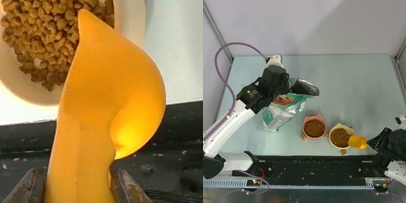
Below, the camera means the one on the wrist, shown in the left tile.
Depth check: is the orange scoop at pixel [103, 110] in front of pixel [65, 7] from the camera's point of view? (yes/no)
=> yes
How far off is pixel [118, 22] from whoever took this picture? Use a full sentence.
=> The distance from the camera to pixel [118, 22] is 26.0 centimeters.
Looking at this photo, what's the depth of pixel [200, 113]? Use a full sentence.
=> The depth of pixel [200, 113] is 30.6 centimeters.
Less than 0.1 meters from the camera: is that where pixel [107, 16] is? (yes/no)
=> no
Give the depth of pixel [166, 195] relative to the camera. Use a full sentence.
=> The distance from the camera to pixel [166, 195] is 31.9 centimeters.
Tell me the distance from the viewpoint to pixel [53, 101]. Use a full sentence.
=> From where the picture was taken, pixel [53, 101] is about 30.2 centimeters away.
